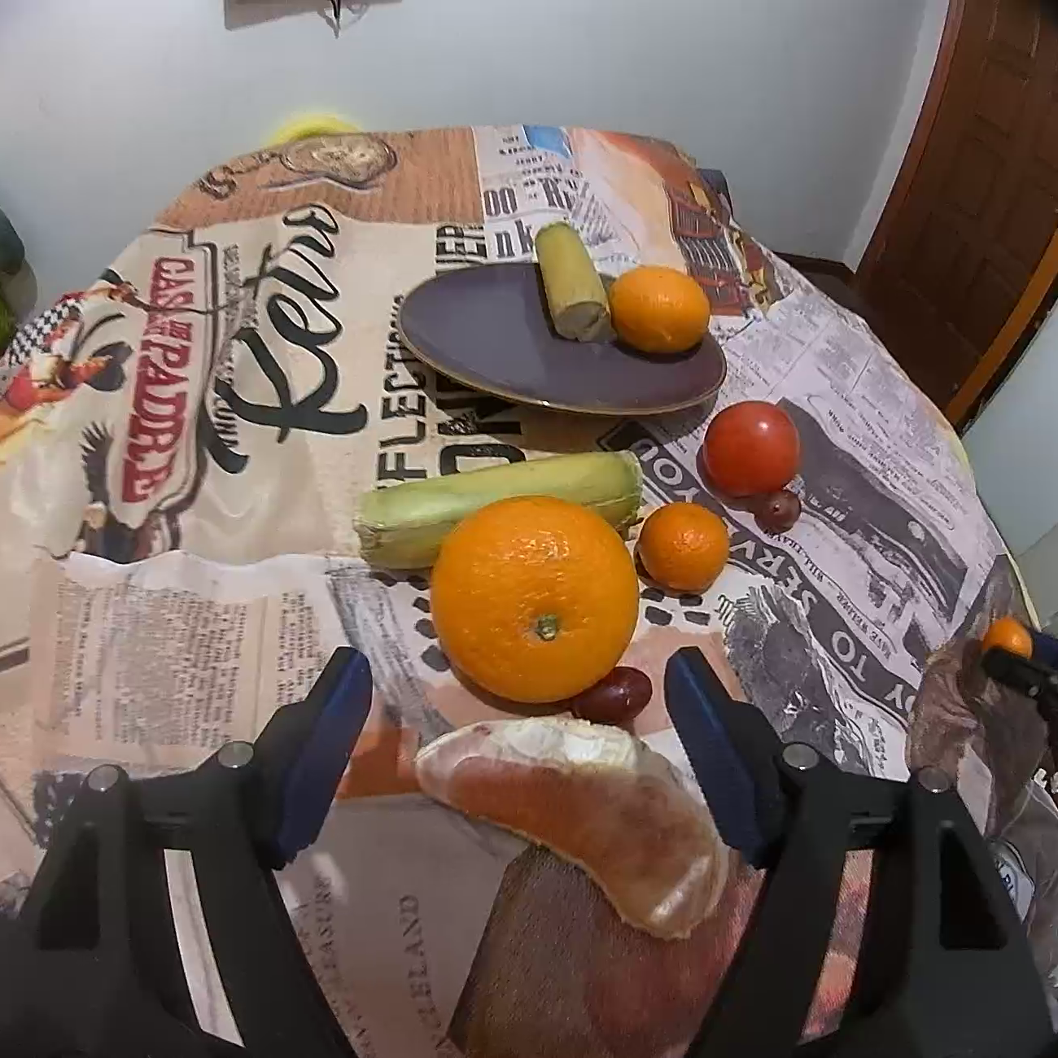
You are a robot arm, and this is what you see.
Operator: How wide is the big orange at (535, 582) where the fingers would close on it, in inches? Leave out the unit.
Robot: 2.5
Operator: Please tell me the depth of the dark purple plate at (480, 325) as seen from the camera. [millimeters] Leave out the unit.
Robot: 287
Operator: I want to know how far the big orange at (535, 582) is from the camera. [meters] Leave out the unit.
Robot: 0.139
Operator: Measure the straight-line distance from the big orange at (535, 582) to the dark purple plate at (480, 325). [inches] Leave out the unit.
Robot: 8.0
